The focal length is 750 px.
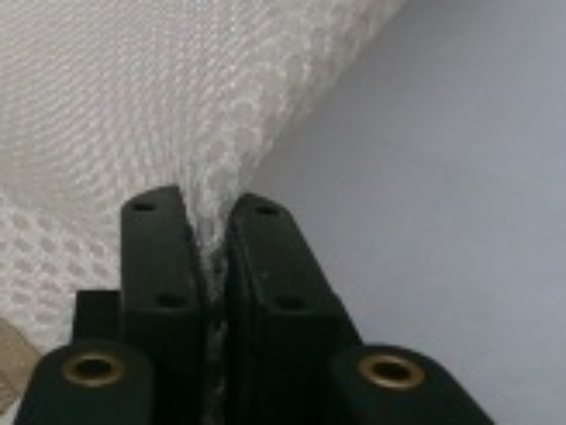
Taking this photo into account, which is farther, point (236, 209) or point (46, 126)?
point (46, 126)

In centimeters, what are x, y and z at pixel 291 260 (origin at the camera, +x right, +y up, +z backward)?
(0.1, -0.6, -8.8)

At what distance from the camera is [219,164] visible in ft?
0.368

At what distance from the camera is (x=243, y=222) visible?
0.322 ft

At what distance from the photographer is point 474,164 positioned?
0.180m

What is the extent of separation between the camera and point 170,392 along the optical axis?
3.02 inches

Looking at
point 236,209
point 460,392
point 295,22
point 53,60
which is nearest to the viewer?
point 460,392

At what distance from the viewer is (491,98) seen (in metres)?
0.191

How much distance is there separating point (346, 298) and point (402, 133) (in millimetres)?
47

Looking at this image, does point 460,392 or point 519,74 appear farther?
point 519,74

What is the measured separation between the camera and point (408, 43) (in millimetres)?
202

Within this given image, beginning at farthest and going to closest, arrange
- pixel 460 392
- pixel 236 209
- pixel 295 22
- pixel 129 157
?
pixel 129 157, pixel 295 22, pixel 236 209, pixel 460 392

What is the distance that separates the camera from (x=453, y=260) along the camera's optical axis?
0.539 feet

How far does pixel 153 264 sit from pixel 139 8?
0.121m

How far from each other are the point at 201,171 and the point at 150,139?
0.162 ft

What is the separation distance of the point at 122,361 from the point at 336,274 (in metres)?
0.095

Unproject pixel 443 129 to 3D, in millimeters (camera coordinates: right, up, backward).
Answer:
(36, 19, -185)

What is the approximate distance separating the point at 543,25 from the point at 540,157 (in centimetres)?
4.4

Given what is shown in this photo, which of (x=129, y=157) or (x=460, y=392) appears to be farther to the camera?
(x=129, y=157)

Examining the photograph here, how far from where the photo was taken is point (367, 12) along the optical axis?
140 millimetres

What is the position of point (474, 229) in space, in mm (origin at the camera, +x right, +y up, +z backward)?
(39, -4, -169)

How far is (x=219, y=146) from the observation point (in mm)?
114

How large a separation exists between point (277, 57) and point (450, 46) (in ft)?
0.294
